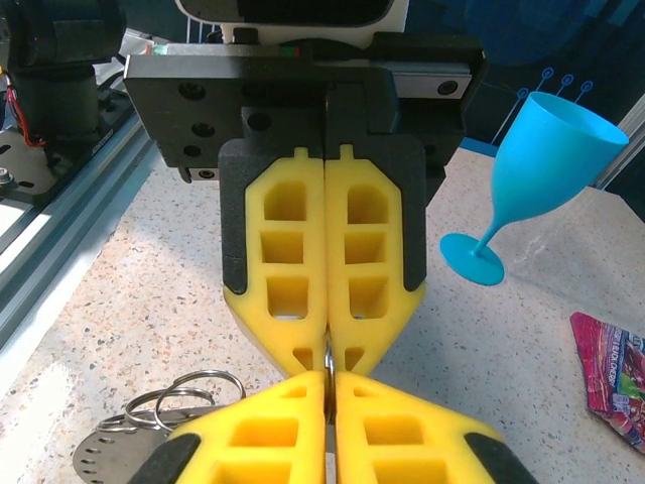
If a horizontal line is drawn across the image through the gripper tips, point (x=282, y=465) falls below it.
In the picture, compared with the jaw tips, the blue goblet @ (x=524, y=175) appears higher.
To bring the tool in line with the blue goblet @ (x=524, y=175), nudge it right.
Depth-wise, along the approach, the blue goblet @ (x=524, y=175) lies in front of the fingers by 0.25 metres.
